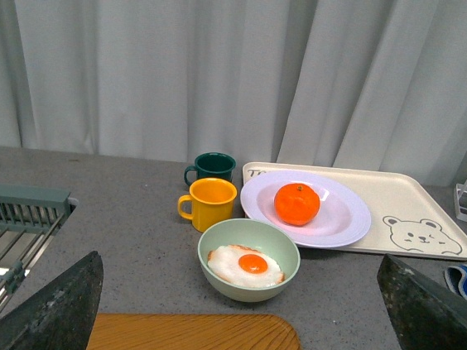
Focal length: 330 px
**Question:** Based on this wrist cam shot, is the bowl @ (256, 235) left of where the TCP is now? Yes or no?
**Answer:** No

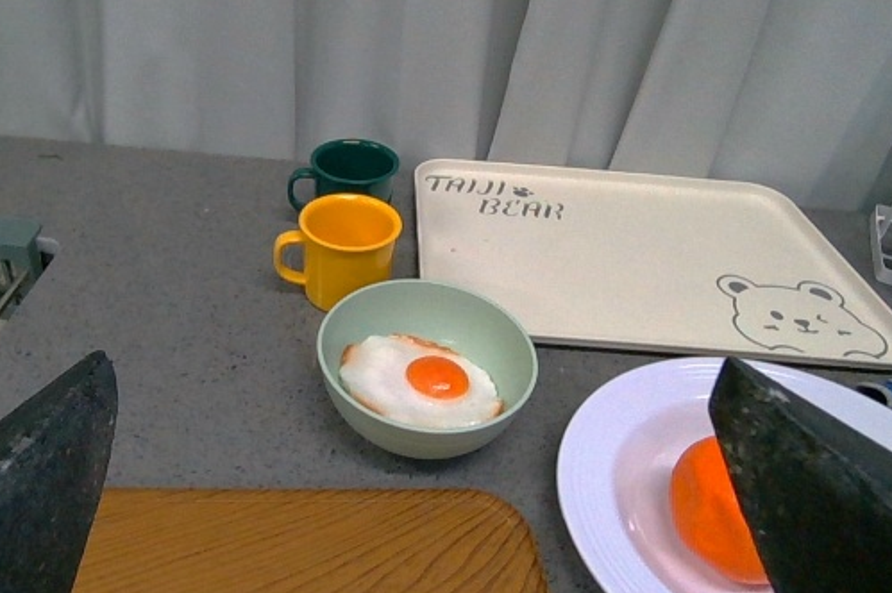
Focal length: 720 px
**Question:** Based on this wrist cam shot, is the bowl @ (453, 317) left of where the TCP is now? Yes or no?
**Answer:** No

